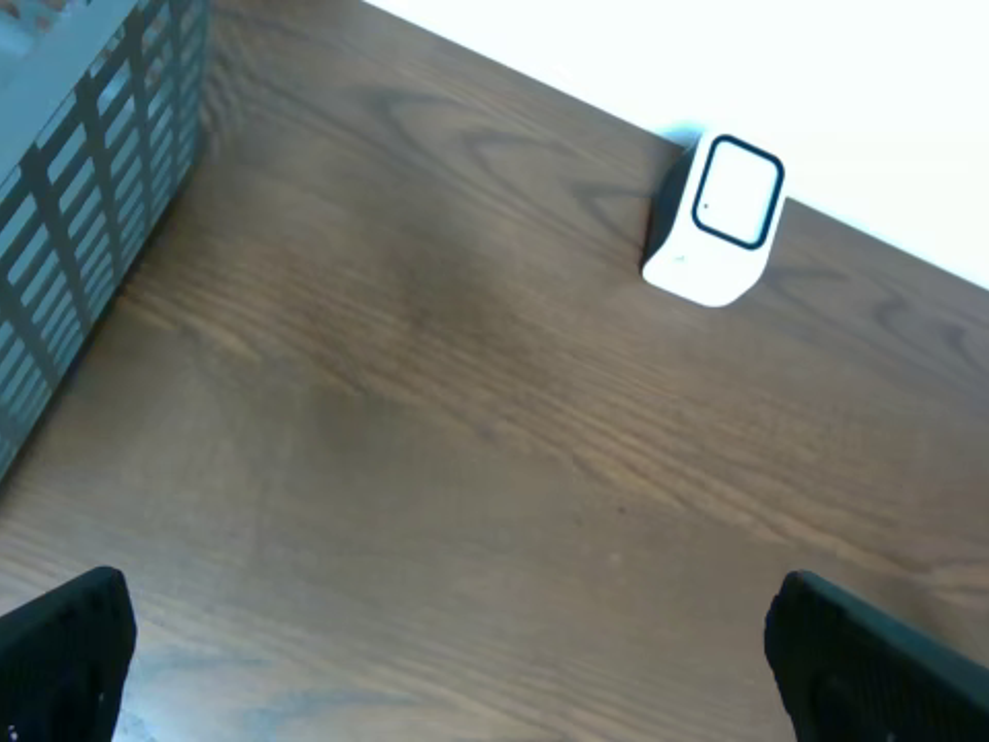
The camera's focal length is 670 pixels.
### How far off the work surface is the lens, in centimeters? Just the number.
46.4

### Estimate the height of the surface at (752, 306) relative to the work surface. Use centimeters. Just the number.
0.0

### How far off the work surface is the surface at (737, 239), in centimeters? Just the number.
6.4

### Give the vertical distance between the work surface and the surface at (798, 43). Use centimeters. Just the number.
13.9

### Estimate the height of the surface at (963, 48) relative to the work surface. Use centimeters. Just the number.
19.1

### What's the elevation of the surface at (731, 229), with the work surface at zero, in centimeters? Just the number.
6.6

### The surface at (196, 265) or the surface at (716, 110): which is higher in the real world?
surface at (716, 110)

